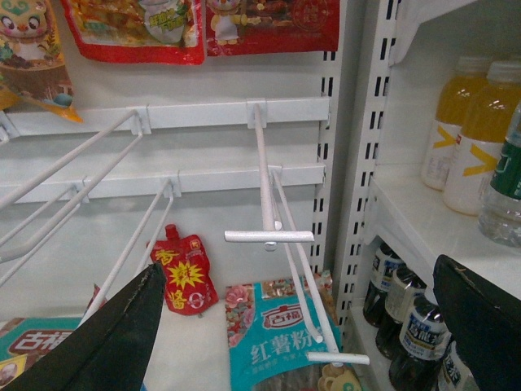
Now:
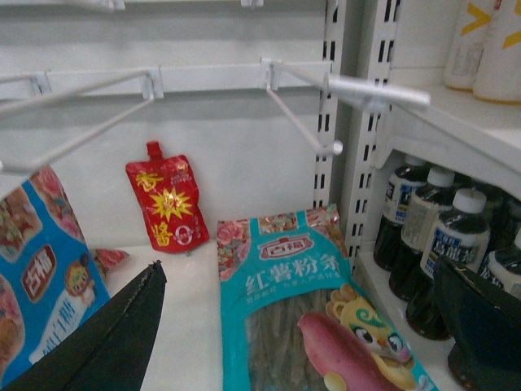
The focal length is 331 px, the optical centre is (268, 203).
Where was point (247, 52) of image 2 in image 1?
[252, 156]
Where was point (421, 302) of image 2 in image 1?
[401, 368]
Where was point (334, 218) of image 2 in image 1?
[328, 282]
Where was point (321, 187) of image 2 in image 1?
[317, 255]
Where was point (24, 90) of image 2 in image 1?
[64, 195]
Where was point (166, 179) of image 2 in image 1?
[181, 254]
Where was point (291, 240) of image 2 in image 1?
[290, 309]
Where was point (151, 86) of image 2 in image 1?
[171, 189]
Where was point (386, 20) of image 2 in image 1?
[371, 128]
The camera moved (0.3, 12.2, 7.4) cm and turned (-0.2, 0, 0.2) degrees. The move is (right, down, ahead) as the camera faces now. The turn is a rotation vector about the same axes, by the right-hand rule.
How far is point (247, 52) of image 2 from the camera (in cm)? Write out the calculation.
Same point in image 1: (252, 156)
Lens distortion: small
With the camera's turn undone = (252, 156) rotated by (0.2, 0, -0.2) degrees = (252, 155)
Disparity in y = 155 - 52 = 103 px
Pixels from centre = 155 - 203 = -48 px
Depth = (focal length · move down - pixels from centre · move ahead) / disparity = (331 · 12.2 - (-48) · 7.4) / 103 = (4038.2 - (-355.2)) / 103 = 4393.4 / 103 = 42.7 cm
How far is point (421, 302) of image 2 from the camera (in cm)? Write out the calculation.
Same point in image 1: (401, 368)
Lens distortion: small
With the camera's turn undone = (401, 368) rotated by (0.2, 0, -0.2) degrees = (401, 366)
Disparity in y = 366 - 302 = 64 px
Pixels from centre = 366 - 203 = 163 px
Depth = (focal length · move down - pixels from centre · move ahead) / disparity = (331 · 12.2 - 163 · 7.4) / 64 = (4038.2 - 1206.2) / 64 = 2832 / 64 = 44.2 cm
